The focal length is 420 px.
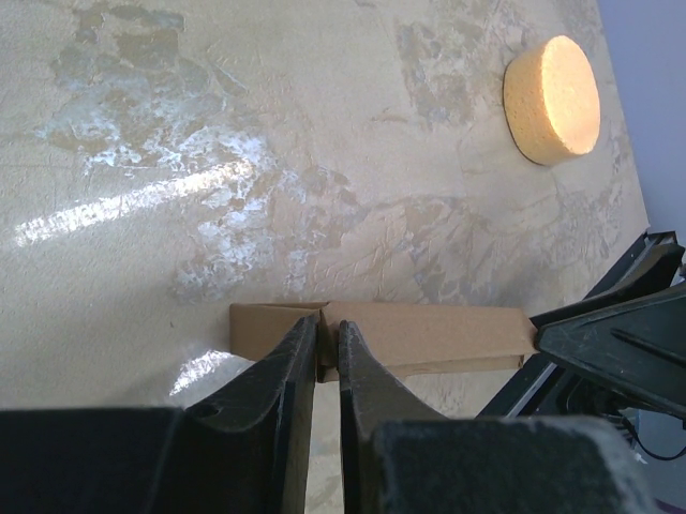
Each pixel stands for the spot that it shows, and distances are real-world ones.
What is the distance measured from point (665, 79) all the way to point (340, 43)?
1.644 feet

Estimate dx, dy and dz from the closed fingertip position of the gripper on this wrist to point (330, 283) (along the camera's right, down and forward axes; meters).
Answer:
(-0.003, -0.011, 0.103)

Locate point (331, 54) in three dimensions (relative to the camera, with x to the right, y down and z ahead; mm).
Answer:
(-12, -131, 264)

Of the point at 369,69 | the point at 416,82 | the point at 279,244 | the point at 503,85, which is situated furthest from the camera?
the point at 503,85

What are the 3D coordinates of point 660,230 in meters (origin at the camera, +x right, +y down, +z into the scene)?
(0.447, -0.043, 0.594)

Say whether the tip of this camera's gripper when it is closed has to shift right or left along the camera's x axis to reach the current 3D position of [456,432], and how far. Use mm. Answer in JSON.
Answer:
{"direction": "right", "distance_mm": 17}

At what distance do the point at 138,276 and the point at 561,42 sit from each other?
1.281 feet

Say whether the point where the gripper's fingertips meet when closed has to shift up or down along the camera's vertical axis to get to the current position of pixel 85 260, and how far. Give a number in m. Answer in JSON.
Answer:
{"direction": "up", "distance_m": 0.024}

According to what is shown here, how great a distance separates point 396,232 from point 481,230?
96 mm

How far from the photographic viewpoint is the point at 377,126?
28.3 cm

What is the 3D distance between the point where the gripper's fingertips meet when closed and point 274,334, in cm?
3.8

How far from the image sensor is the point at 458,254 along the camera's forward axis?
1.061 ft

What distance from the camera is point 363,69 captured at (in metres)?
0.279

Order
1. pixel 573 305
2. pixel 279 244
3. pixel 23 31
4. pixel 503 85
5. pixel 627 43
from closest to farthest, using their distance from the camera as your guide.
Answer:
pixel 23 31, pixel 279 244, pixel 573 305, pixel 503 85, pixel 627 43

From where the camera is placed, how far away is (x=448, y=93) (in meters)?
0.330

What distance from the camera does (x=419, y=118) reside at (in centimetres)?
30.8

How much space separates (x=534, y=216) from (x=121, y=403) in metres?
0.362

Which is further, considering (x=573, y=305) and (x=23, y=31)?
(x=573, y=305)

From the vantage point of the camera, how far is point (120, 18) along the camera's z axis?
7.56 inches

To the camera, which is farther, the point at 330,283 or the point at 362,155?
the point at 362,155

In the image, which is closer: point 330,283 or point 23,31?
point 23,31

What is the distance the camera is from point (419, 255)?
299 millimetres

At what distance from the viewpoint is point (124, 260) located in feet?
0.611

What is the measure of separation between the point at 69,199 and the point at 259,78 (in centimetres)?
11.7

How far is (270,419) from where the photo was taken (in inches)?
2.71

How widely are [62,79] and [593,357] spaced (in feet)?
0.899

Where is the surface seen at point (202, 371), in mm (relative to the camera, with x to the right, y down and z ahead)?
(-72, 54, 203)
